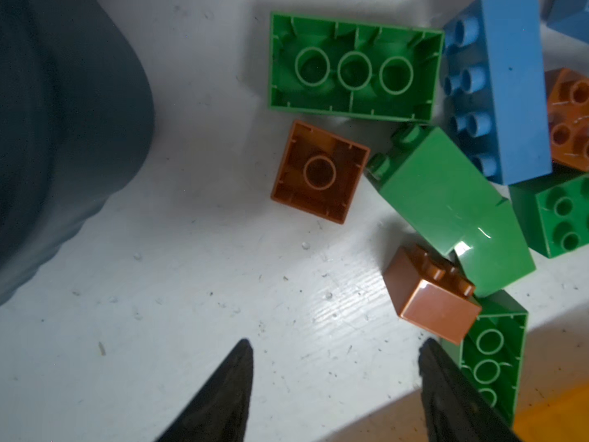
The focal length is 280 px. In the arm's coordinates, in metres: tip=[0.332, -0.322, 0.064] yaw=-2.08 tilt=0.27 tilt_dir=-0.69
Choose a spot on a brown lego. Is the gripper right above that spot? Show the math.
Brown lego: at (428, 288)
Where the gripper would land: (327, 276)
Gap right in the picture ≈ 0.040 m
Gap up in the picture ≈ 0.010 m (measured parallel to the ground, though from here the point appears below the landing spot)
Picture right, in the arm's axes = (cos(yaw), sin(yaw)) = (cos(-2.08), sin(-2.08)) = (-0.487, -0.873)
Picture up, in the arm's axes = (-sin(yaw), cos(yaw)) = (0.873, -0.487)
Move = gap right · picture right + gap up · picture up = 0.040 · (-0.487, -0.873) + 0.010 · (0.873, -0.487) = (-0.011, -0.040) m
Target = tip + move = (0.332, -0.322) + (-0.011, -0.040) = (0.321, -0.362) m
Distance to move = √((-0.011)² + (-0.040)²) = 0.041 m
Lined up (within 0.02 m)? 0.041 ≥ 0.02, so no
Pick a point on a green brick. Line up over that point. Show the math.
Green brick: at (349, 69)
Where the gripper would land: (327, 276)
Gap right in the picture ≈ 0.009 m
Gap up in the picture ≈ 0.092 m
Picture right, in the arm's axes = (cos(yaw), sin(yaw)) = (cos(-2.08), sin(-2.08)) = (-0.487, -0.873)
Picture up, in the arm's axes = (-sin(yaw), cos(yaw)) = (0.873, -0.487)
Move = gap right · picture right + gap up · picture up = 0.009 · (-0.487, -0.873) + 0.092 · (0.873, -0.487) = (0.076, -0.053) m
Target = tip + move = (0.332, -0.322) + (0.076, -0.053) = (0.408, -0.375) m
Distance to move = √(0.076² + (-0.053)²) = 0.093 m
Already lined up (within 0.02 m)? 0.093 ≥ 0.02, so no
